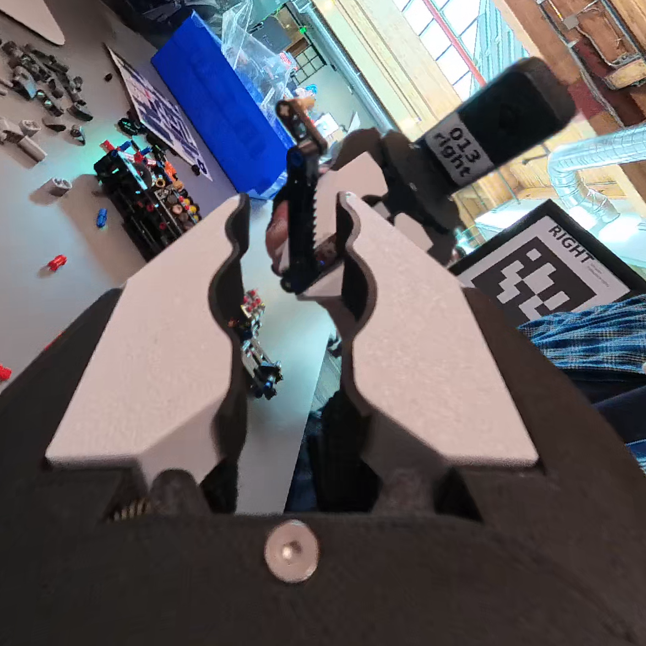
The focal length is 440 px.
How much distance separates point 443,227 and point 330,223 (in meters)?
0.10

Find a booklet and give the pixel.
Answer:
(166, 121)

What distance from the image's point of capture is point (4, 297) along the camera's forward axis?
19.2 cm

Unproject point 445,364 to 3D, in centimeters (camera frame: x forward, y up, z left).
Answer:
(8.0, -0.6, -2.1)

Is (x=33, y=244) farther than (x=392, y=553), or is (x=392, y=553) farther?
(x=33, y=244)

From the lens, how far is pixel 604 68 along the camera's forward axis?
12.193 ft

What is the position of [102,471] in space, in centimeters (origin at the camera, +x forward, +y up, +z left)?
(6.4, -1.9, 3.1)

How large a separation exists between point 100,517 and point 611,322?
1.406 ft

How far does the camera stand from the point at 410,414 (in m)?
0.07

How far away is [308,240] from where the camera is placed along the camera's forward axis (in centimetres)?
15.4

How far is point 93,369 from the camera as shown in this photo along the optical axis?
0.08 meters

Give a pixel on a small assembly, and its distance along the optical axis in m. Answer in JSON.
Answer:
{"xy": [258, 361], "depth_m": 0.373}

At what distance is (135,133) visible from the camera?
405 mm

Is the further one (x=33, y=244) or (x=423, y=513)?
(x=33, y=244)

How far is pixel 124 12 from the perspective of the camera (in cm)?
60.0

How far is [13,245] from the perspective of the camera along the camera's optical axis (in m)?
0.21

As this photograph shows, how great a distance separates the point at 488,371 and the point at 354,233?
0.156 ft

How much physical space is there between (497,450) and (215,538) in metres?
0.04

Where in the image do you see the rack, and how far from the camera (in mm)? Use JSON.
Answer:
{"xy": [300, 212], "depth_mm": 146}
